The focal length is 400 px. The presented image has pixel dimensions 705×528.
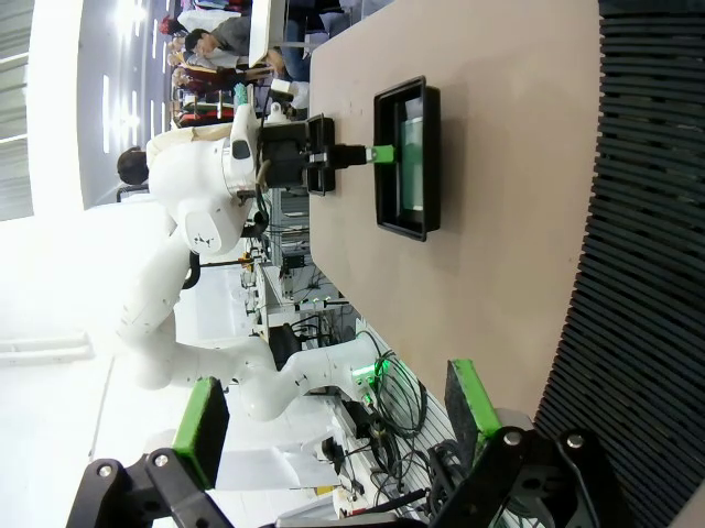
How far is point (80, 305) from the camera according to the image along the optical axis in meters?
3.488

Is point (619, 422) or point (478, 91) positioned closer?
point (619, 422)

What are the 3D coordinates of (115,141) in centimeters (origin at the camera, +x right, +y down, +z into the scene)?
(-302.2, -167.8, 426.9)

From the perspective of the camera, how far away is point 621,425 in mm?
251

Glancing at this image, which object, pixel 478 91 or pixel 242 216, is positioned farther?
pixel 242 216

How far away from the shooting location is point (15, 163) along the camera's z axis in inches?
110.01

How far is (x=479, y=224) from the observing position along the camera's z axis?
0.441 meters

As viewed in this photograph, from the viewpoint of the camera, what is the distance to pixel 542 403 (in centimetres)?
33.8

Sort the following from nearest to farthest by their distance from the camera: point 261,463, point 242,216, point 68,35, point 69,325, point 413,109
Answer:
point 413,109 < point 242,216 < point 261,463 < point 68,35 < point 69,325

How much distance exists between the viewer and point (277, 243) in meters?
2.639

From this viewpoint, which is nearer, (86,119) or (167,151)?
(167,151)

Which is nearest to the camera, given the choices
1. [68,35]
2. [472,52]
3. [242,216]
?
[472,52]

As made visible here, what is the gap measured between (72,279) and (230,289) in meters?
2.129

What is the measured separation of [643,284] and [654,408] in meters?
0.093

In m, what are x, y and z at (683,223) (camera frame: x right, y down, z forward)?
(0.217, -0.033, 0.198)

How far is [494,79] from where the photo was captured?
37.7 cm

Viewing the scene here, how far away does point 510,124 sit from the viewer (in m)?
0.369

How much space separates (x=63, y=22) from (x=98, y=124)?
134.3 centimetres

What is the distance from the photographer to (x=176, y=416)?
3.297m

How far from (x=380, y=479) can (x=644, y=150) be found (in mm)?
1171

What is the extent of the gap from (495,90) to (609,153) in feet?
0.574

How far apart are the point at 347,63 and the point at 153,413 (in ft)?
11.709

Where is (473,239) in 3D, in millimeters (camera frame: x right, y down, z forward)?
(140, -40, 454)
